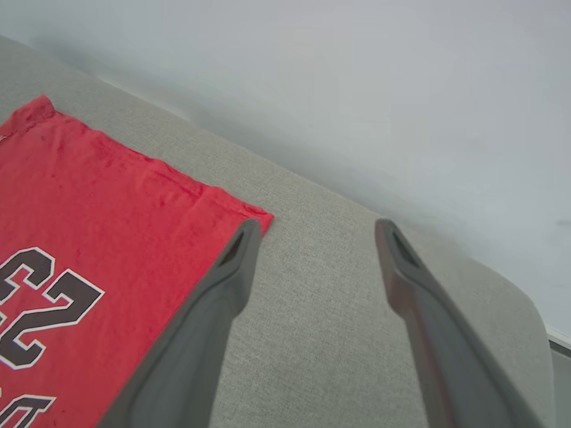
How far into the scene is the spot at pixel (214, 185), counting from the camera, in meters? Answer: About 0.365 m.
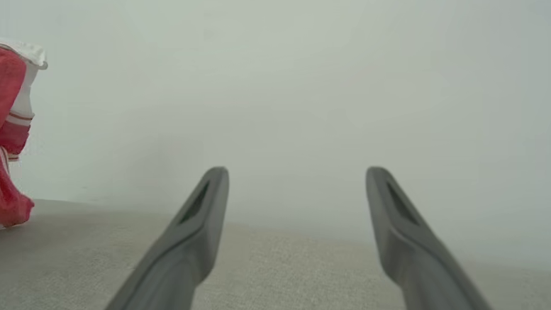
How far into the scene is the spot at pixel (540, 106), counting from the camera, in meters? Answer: About 0.436 m.
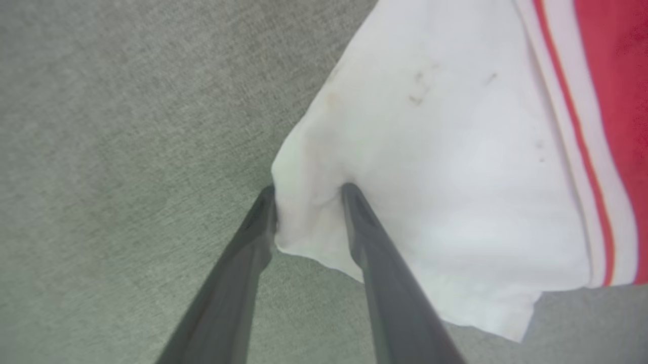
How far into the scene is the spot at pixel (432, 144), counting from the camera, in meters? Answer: About 0.091 m.
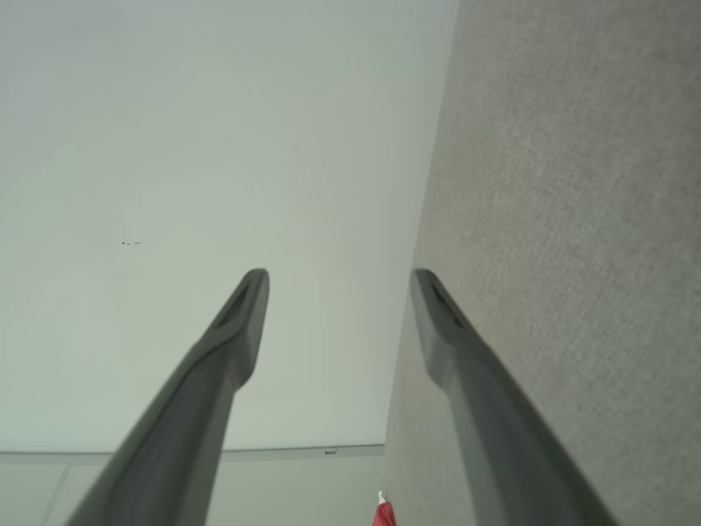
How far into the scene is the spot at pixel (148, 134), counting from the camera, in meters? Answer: About 0.568 m.
